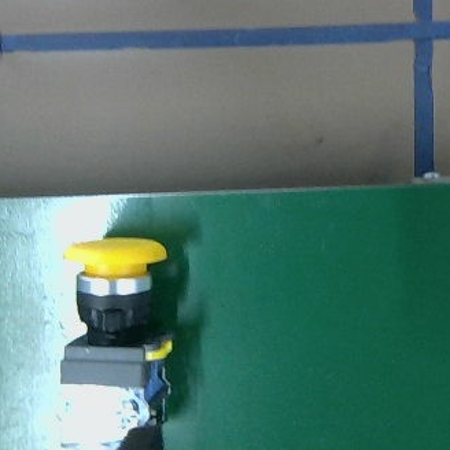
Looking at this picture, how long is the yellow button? 3.9 cm
